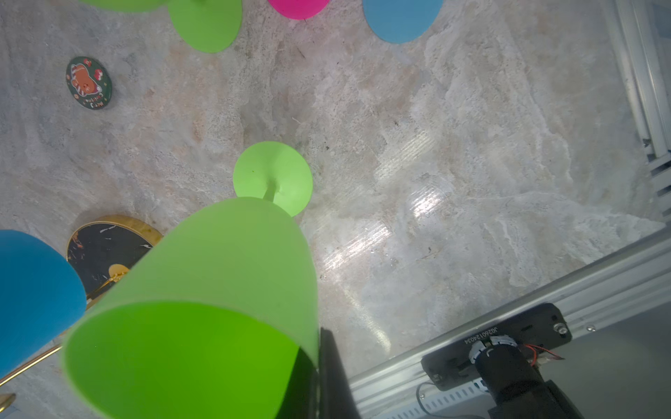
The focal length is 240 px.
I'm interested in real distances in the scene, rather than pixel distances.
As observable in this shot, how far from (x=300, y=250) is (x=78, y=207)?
385 millimetres

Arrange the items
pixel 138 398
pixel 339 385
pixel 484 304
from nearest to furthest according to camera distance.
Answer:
pixel 339 385, pixel 138 398, pixel 484 304

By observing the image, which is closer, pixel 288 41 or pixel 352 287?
pixel 288 41

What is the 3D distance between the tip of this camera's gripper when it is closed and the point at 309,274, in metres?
0.025

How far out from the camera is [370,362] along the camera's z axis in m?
0.384

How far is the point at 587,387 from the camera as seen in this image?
360 millimetres

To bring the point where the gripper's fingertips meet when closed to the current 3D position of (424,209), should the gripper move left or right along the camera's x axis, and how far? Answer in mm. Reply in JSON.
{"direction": "right", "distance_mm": 132}

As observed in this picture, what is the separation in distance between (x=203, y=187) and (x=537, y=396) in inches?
17.36

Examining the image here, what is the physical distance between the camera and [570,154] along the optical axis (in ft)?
0.837

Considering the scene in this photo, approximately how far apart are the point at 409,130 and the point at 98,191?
396 millimetres

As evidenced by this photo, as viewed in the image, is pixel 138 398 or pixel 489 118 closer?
pixel 138 398

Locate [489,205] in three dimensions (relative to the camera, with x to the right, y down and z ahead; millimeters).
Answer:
(206, -5, 280)

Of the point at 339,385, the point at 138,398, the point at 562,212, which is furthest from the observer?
the point at 562,212

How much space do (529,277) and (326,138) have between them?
1.048 feet

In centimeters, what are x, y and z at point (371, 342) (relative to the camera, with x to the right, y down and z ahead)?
(8.6, 19.7, 36.9)

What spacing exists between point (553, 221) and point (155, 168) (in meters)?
0.489

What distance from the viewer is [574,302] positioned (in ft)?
1.046

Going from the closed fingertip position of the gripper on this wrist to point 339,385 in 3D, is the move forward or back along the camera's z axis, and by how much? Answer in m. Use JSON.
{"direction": "back", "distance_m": 0.030}

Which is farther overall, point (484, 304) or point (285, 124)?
point (484, 304)

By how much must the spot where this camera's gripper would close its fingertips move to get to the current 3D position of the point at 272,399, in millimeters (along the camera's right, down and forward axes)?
(-18, 26, 6)

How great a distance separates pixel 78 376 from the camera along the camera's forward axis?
7.3 centimetres

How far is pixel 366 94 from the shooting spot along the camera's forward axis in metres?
0.248

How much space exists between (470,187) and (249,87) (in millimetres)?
273

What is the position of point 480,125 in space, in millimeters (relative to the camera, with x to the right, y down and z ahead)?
(175, -85, 251)

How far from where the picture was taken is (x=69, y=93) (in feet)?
0.881

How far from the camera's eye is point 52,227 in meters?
0.333

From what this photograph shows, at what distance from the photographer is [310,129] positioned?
0.264m
